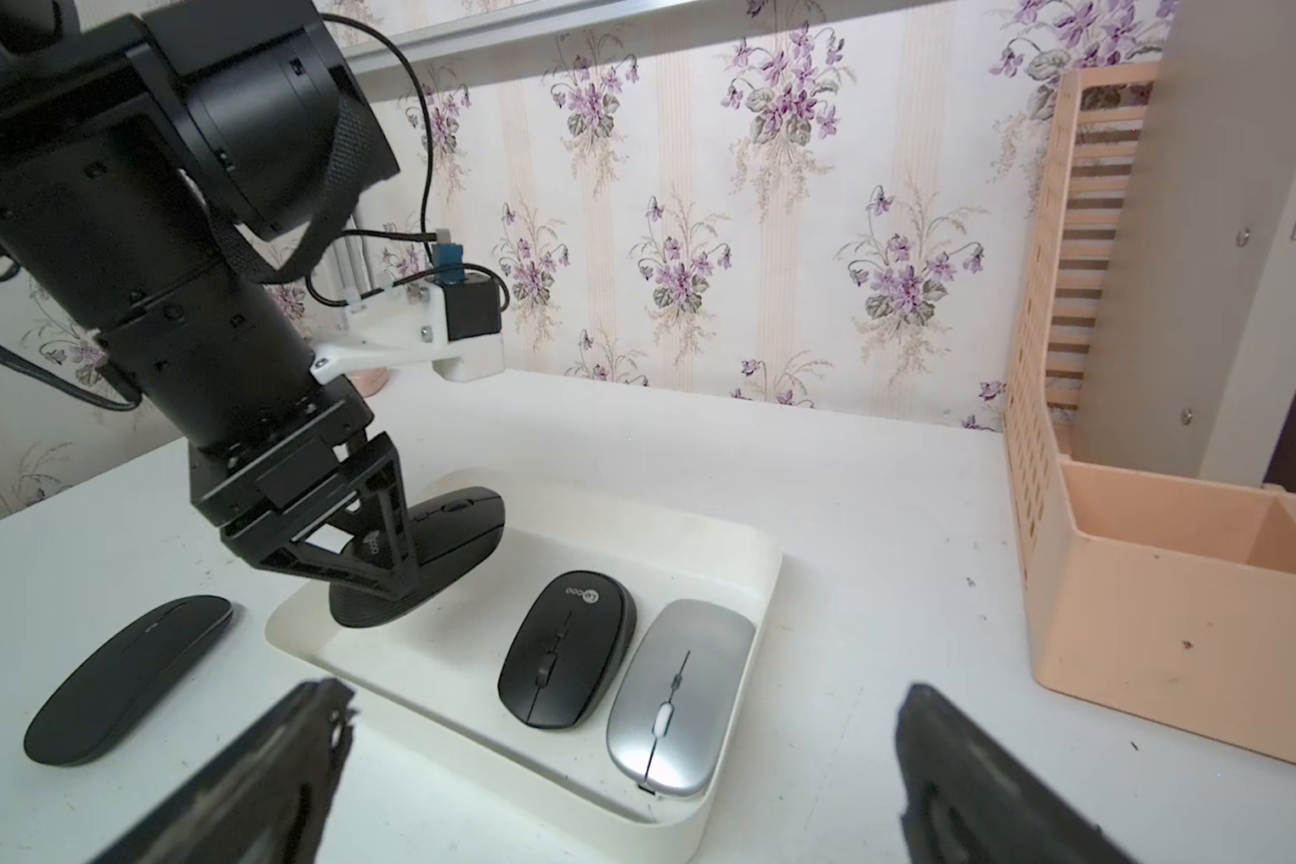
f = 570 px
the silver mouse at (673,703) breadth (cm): 5
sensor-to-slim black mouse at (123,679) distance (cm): 33
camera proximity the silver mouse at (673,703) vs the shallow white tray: silver mouse
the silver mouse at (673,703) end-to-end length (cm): 10
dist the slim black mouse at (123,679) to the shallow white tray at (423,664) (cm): 17
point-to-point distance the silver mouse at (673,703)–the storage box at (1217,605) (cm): 23
